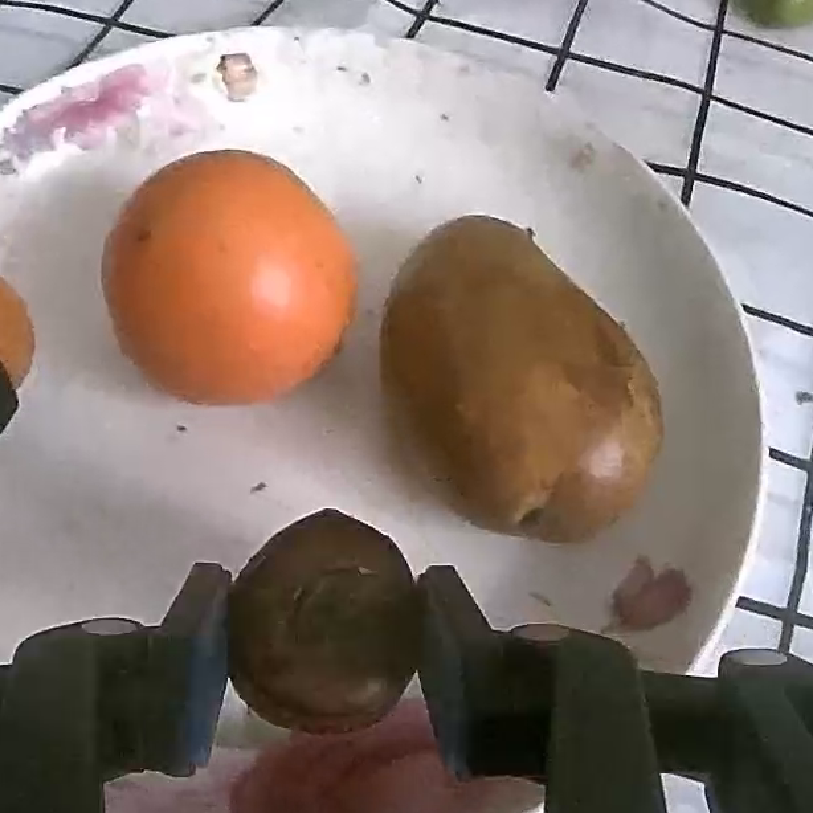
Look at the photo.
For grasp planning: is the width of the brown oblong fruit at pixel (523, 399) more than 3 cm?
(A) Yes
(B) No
(A)
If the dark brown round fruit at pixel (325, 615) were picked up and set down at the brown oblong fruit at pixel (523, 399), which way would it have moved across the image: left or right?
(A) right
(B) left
(A)
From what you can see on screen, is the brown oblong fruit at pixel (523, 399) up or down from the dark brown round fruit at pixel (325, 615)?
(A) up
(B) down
(A)
